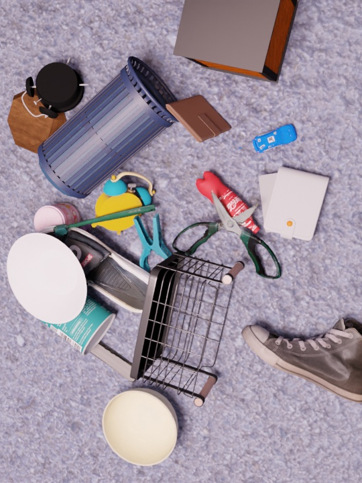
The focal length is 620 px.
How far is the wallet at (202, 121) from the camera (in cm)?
105.1
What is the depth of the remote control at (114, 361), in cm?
123.6
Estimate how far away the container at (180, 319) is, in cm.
108.6
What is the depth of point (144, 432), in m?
1.159
